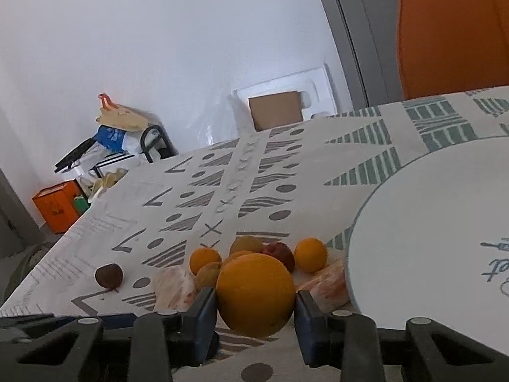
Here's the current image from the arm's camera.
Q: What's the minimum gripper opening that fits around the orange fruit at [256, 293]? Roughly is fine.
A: 3 cm
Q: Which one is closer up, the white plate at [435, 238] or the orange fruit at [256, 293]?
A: The orange fruit
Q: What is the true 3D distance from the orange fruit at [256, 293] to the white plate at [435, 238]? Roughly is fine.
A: 14 cm
